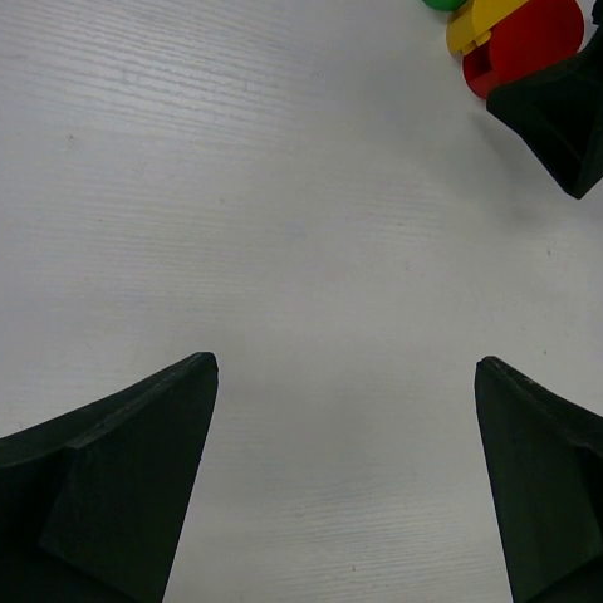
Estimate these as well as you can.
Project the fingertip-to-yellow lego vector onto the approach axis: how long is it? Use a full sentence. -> The axial distance from the jaws to the yellow lego is 0.196 m.
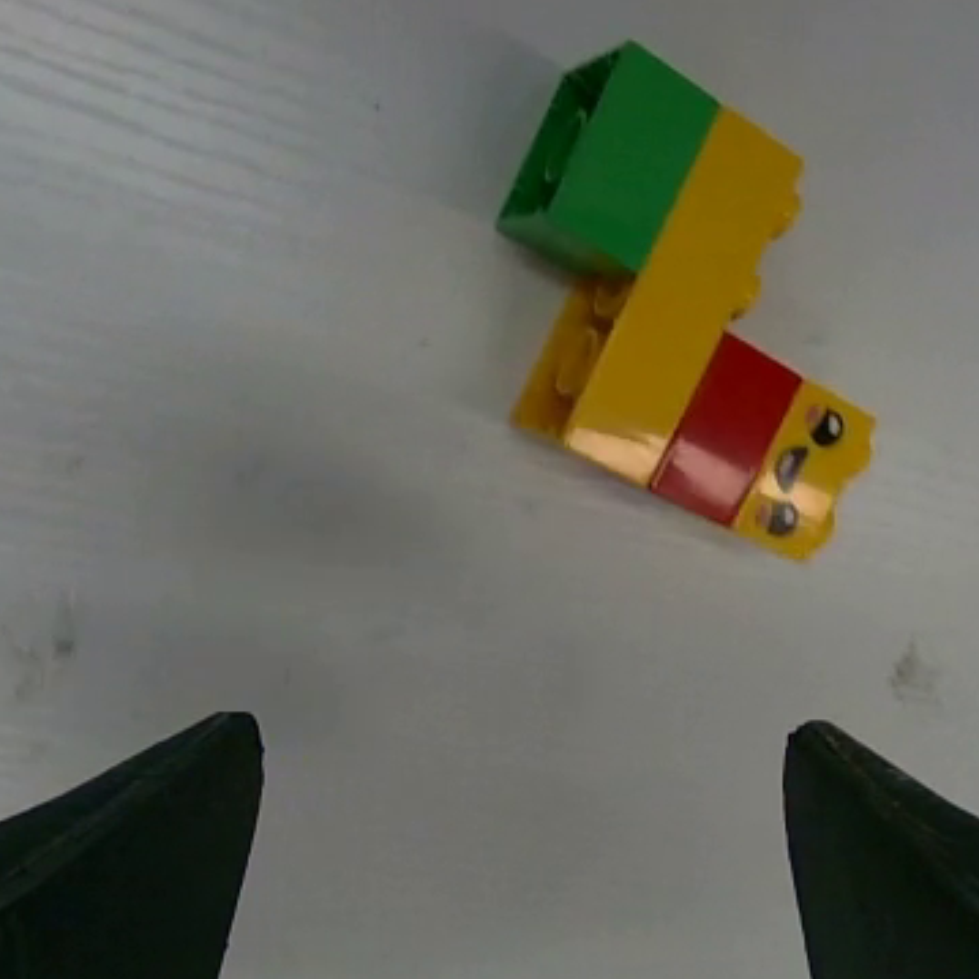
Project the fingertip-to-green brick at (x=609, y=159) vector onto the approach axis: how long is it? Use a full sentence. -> The axial distance from the jaws to the green brick at (x=609, y=159) is 0.086 m.
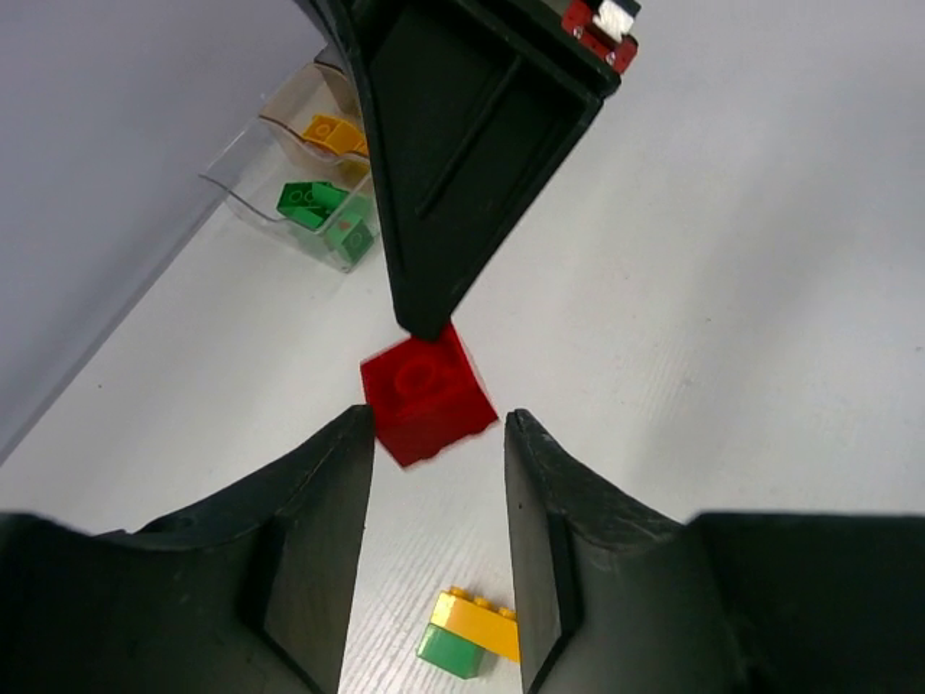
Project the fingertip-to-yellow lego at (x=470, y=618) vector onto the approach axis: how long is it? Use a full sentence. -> The axial distance from the jaws to the yellow lego at (x=470, y=618) is 0.007 m.
